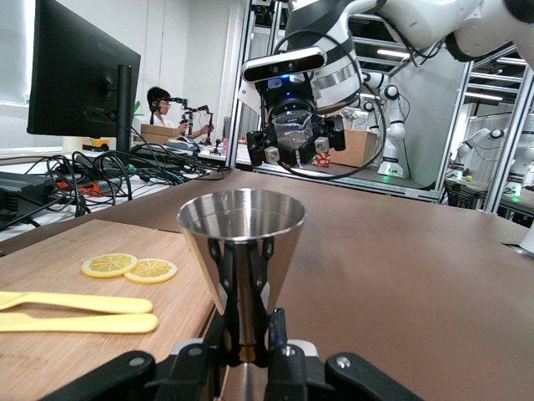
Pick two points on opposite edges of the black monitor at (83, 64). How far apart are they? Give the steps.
True span ≈ 31.7 cm
Edge pixels: (75, 135), (89, 23)
Span in the image = √((89 − 75)² + (135 − 23)²) = 113 px
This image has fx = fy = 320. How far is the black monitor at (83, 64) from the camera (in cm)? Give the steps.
Depth = focal length × true span ÷ span in the image = 320 × 31.7 ÷ 113 = 89.8 cm
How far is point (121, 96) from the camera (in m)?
1.02
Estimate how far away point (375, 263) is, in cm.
56.4
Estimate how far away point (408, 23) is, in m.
0.44
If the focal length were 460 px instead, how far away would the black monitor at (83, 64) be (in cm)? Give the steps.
Depth = focal length × true span ÷ span in the image = 460 × 31.7 ÷ 113 = 129.0 cm
